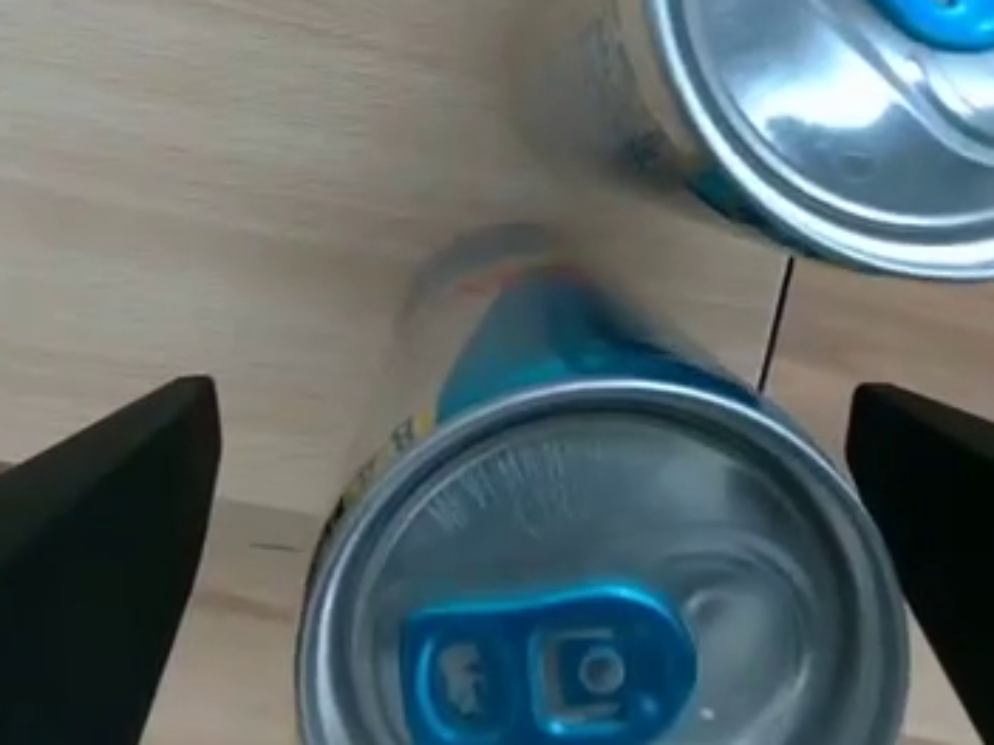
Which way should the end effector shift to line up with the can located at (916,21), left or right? Right.
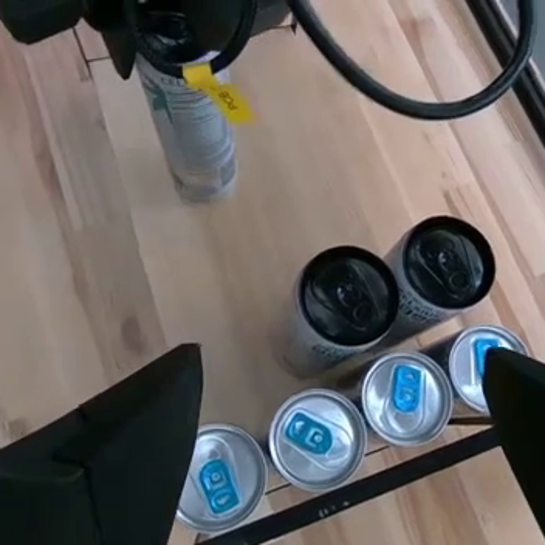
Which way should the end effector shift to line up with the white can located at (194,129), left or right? Left.
